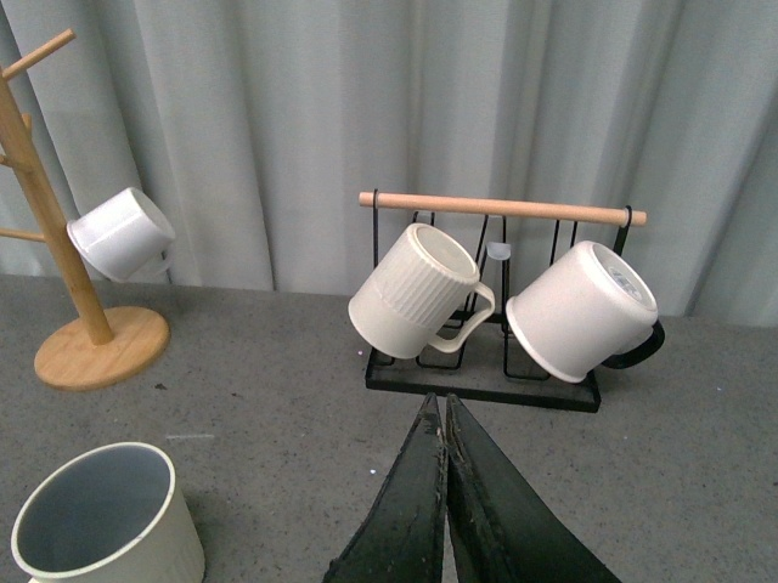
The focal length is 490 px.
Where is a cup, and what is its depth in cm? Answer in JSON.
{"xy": [422, 279], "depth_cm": 39.0}
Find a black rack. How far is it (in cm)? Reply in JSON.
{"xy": [466, 373], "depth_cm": 49.5}
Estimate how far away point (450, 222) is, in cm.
47.7
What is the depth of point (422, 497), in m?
0.069
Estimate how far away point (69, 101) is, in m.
0.493
